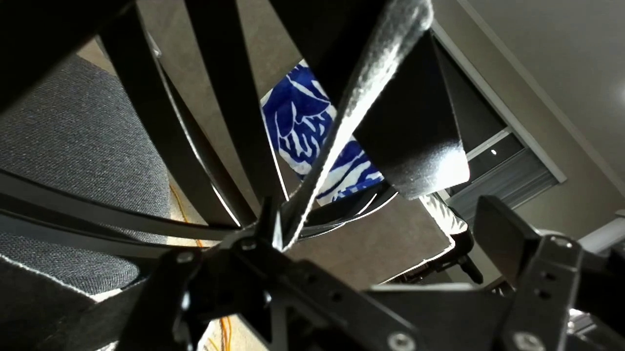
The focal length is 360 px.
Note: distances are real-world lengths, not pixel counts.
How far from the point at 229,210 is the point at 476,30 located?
468.1cm

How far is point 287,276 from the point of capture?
9.2cm

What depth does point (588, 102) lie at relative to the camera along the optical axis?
3.203 meters

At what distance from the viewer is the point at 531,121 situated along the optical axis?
12.672 ft

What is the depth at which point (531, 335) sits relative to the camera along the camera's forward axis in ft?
0.232

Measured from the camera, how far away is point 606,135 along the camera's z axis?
3.237m

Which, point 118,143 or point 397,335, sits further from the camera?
point 118,143

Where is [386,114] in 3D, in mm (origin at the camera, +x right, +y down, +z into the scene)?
(36, -31, 180)

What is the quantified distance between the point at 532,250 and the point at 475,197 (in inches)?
168.11

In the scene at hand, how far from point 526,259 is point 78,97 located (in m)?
0.622

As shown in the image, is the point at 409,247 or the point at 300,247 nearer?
the point at 409,247

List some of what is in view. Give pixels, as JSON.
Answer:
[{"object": "grey strap", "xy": [346, 124]}]

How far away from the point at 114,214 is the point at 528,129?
441.6 cm

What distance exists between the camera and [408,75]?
161mm

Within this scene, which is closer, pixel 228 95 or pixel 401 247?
pixel 228 95

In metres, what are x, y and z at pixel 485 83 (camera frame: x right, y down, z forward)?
(1.933, -1.052, 4.062)

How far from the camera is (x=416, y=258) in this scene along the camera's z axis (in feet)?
4.481

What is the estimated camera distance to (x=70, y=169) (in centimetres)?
46.8
